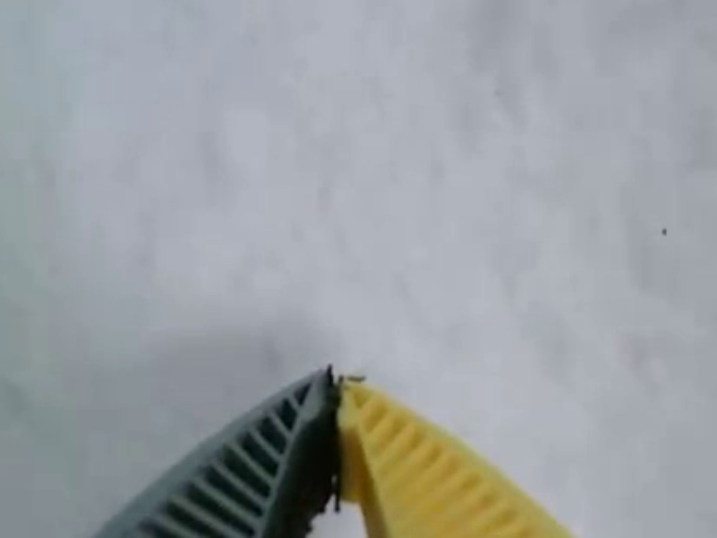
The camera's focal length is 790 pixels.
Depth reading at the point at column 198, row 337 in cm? about 13.5 cm
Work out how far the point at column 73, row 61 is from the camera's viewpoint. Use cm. about 13.9 cm
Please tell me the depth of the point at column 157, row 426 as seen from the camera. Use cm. about 13.4 cm
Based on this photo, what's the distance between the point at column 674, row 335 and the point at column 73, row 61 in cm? about 11.4 cm
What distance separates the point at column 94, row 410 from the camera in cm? about 13.5 cm
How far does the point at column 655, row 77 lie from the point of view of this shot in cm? about 13.8 cm
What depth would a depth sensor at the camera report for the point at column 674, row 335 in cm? about 13.4 cm
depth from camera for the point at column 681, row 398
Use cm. about 13.4 cm
